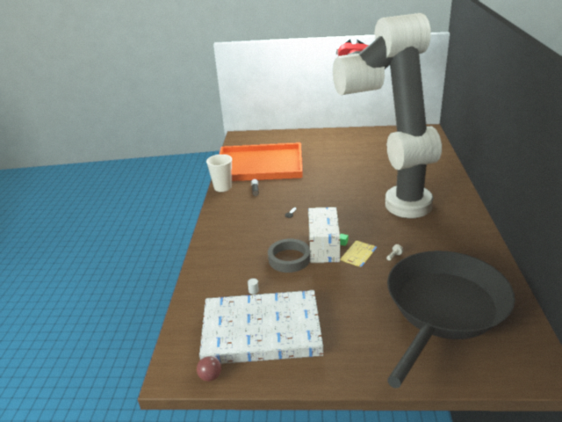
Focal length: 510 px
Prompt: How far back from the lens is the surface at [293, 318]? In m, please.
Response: 0.99

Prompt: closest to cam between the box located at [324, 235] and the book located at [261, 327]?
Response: book

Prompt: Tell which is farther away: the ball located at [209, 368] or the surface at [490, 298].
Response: surface at [490, 298]

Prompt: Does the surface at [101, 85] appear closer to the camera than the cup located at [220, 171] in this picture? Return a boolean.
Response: false

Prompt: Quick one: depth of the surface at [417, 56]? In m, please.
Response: 1.20

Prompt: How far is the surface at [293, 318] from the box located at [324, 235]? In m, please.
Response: 0.23

